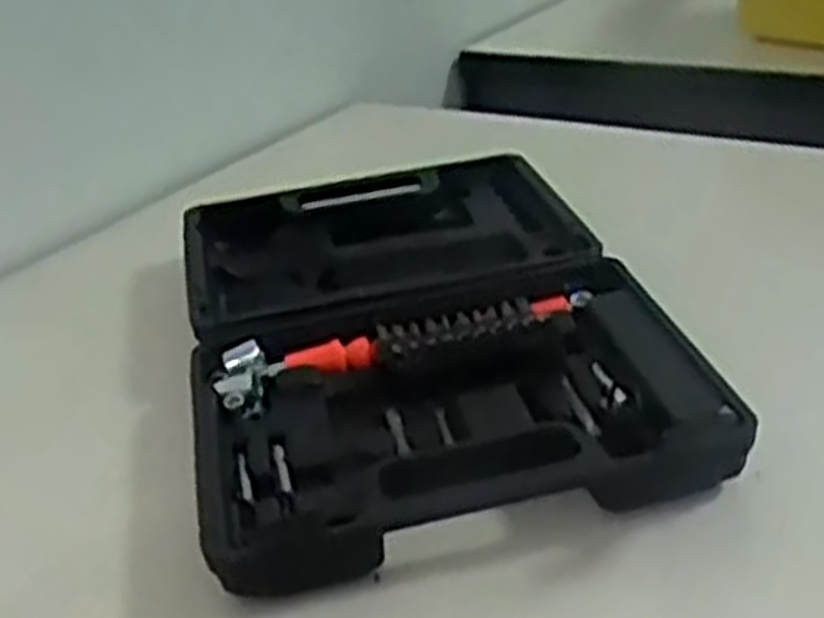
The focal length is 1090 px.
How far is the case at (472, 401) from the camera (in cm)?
53.7
